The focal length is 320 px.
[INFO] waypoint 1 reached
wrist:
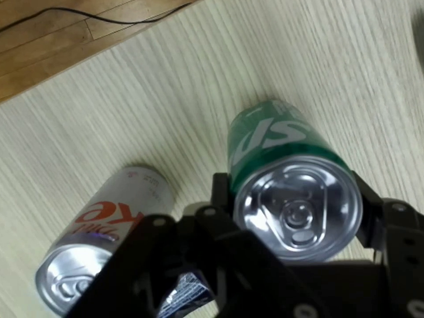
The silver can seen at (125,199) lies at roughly 20.3 cm from the camera.
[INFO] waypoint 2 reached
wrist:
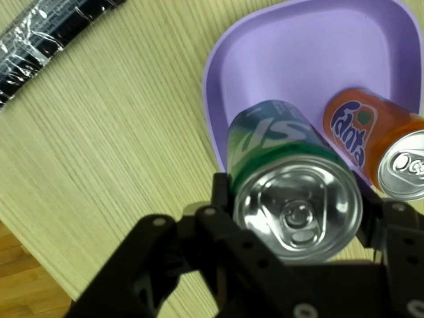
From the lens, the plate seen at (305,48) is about 27.5 cm away.
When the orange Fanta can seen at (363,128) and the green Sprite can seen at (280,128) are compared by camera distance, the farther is the orange Fanta can.
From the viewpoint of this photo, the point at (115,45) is 27.4 cm away.
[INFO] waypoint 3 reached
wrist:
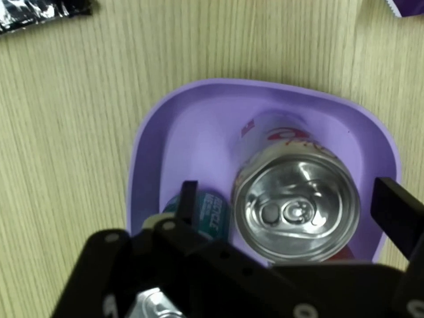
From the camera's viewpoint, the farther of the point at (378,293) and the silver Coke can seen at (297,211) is the silver Coke can seen at (297,211).
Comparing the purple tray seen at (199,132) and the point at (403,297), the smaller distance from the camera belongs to the point at (403,297).
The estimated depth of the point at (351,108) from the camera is 20.0 cm.
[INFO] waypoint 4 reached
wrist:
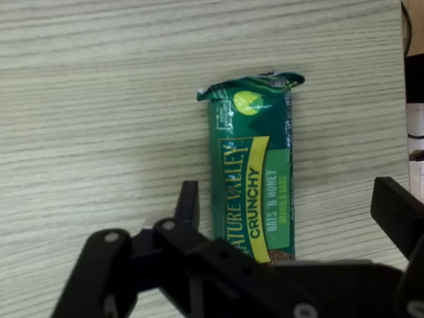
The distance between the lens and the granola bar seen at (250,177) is 15.7 cm.
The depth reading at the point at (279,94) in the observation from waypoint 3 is 21.0 cm.
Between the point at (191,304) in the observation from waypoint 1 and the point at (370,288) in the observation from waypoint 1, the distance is 22.8 cm.
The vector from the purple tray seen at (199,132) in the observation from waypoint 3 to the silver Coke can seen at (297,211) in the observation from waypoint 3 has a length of 11.8 cm.
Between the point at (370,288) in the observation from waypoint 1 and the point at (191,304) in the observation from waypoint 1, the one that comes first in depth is the point at (370,288) in the observation from waypoint 1.
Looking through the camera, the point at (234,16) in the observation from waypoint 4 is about 16.8 cm away.
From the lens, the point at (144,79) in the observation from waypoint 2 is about 28.7 cm away.
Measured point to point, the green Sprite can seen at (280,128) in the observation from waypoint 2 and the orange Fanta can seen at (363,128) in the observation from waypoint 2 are 10.2 cm apart.
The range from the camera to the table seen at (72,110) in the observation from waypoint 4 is 16.7 cm.
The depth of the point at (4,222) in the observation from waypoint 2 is 34.8 cm.
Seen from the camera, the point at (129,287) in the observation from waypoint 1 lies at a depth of 8.6 cm.
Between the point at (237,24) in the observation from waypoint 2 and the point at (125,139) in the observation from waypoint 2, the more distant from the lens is the point at (125,139) in the observation from waypoint 2.
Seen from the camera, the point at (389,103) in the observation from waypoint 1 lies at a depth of 22.7 cm.
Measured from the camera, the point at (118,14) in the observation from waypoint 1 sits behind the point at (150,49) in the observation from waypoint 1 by 66.9 cm.
